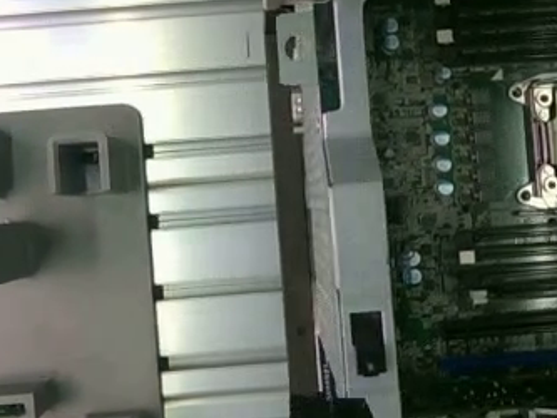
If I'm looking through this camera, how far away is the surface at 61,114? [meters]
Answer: ~0.367 meters
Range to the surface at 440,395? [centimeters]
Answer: ~30.9 centimeters
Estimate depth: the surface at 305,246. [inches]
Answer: ~14.0 inches
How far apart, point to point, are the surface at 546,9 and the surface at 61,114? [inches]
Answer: ~10.7 inches
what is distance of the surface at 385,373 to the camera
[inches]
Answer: ~8.1 inches
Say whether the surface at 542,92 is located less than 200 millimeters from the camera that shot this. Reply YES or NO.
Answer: NO
